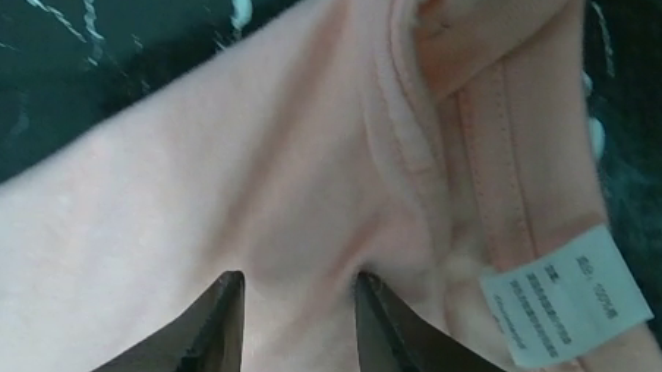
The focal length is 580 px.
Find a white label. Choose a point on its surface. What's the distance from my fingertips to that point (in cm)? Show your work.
Where the fingertips would meet: pixel (297, 287), depth ~ 14.9 cm
White label: pixel (567, 302), depth ~ 13.7 cm
Forward = object depth - fingertip depth = 13.7 - 14.9 = -1.2 cm
Right of the fingertips ~ 6.5 cm
Down from the fingertips ~ 0.2 cm
Distance = sqrt(forward**2 + right**2 + down**2) = sqrt((-1.2)**2 + 6.5**2 + 0.2**2) = 6.6 cm
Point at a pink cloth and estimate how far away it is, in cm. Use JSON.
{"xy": [394, 132], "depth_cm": 13.0}
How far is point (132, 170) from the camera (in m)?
0.161
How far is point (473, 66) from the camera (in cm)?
12.8
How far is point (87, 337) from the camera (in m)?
0.187
